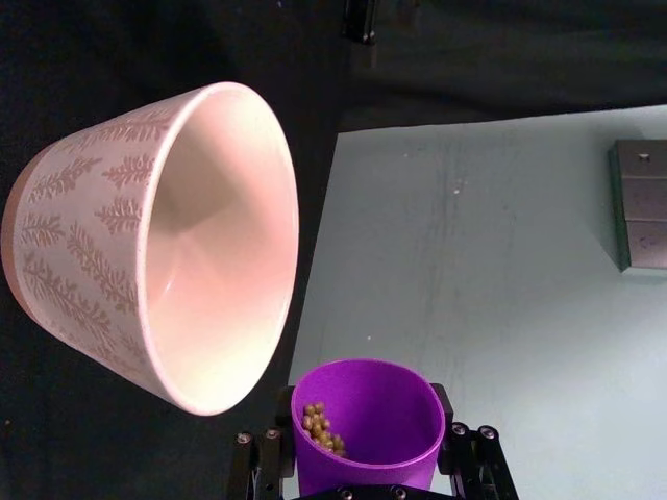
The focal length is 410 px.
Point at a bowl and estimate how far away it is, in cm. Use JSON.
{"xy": [157, 240], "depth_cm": 22.2}
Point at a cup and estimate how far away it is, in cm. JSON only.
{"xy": [365, 417], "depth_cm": 16.2}
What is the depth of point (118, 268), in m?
0.118
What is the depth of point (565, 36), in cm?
74.9
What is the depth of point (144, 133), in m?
0.126
